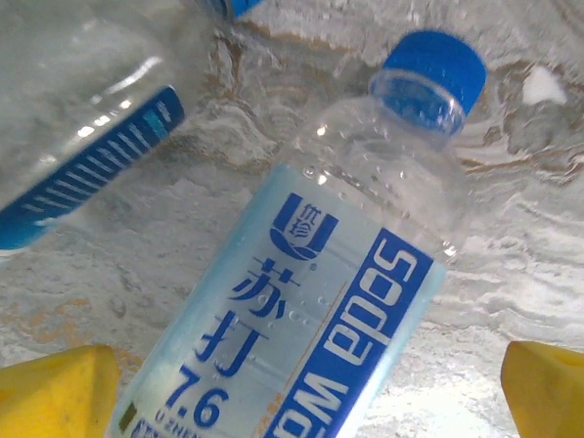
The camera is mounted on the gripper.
Say the depth of the point at (480, 203). Measure in centimeters. Format: JSON
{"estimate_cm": 15.8}

Depth of the point at (573, 300) from the viewer? Measure in centimeters. Format: JSON
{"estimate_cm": 16.2}

the point at (25, 10) vs the point at (275, 388), which is further away
Format: JSON
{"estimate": "point at (25, 10)"}

distance from the point at (29, 428) to the point at (46, 143)? Measure in centimeters. Format: JSON
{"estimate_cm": 6.1}

In this picture, how far from the camera is the point at (29, 428)? Measure in centimeters. Format: JSON
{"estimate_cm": 6.7}

Give me the depth of the point at (388, 174). Measure in centimeters. Format: JSON
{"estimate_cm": 10.1}

